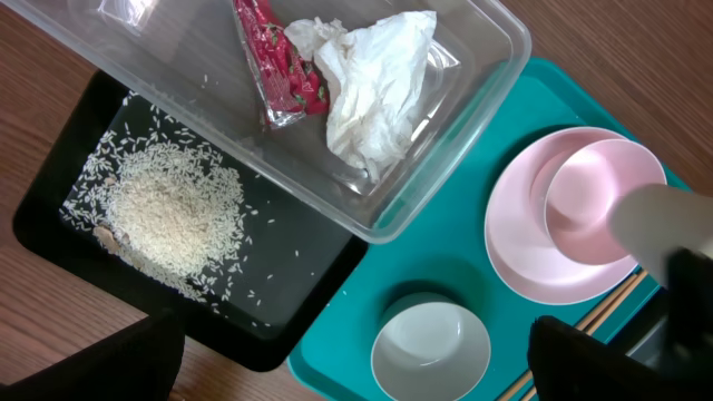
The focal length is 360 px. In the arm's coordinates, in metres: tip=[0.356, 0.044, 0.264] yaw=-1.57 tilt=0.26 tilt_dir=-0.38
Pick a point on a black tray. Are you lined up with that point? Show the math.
Black tray: at (259, 349)
Going straight down, the gripper lands at: (330, 178)
Error right in the picture: about -0.077 m
Error up in the picture: about -0.183 m
Picture right, in the arm's axes = (cos(yaw), sin(yaw)) = (cos(-1.57), sin(-1.57)) = (0.001, -1.000)
Picture up, in the arm's axes = (-sin(yaw), cos(yaw)) = (1.000, 0.001)
Move = error right * picture right + error up * picture up = -0.077 * (0.001, -1.000) + (-0.183) * (1.000, 0.001) = (-0.183, 0.077) m
Target = tip + move = (0.356, 0.044) + (-0.183, 0.077) = (0.173, 0.121) m
Length of the move = sqrt((-0.183)^2 + 0.077^2) = 0.199 m
Lined up (within 0.02 m)? 0.199 >= 0.02, so no
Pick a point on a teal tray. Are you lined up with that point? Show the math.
Teal tray: at (435, 260)
Going straight down, the gripper lands at: (330, 178)
Error right in the picture: about 0.111 m
Error up in the picture: about -0.087 m
Picture right, in the arm's axes = (cos(yaw), sin(yaw)) = (cos(-1.57), sin(-1.57)) = (0.001, -1.000)
Picture up, in the arm's axes = (-sin(yaw), cos(yaw)) = (1.000, 0.001)
Move = error right * picture right + error up * picture up = 0.111 * (0.001, -1.000) + (-0.087) * (1.000, 0.001) = (-0.087, -0.111) m
Target = tip + move = (0.356, 0.044) + (-0.087, -0.111) = (0.269, -0.067) m
Length of the move = sqrt((-0.087)^2 + (-0.111)^2) = 0.141 m
Lined up (within 0.02 m)? 0.141 >= 0.02, so no
